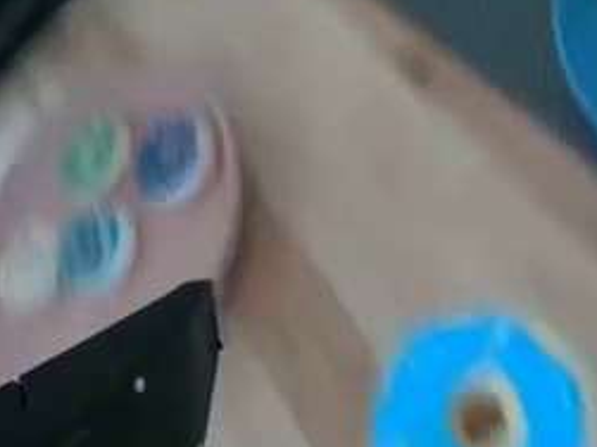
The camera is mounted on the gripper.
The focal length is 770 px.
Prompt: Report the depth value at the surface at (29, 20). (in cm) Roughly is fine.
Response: Approximately 56 cm.

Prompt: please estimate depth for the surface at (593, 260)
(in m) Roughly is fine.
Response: 0.27 m from the camera.

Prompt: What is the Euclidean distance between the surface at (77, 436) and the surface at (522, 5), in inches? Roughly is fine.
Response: Straight line: 12 in.

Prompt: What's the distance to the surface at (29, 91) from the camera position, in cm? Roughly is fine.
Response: 55 cm, roughly.

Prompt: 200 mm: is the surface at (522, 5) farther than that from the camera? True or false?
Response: true

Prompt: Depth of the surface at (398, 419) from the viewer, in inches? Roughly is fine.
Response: Maybe 10 in.

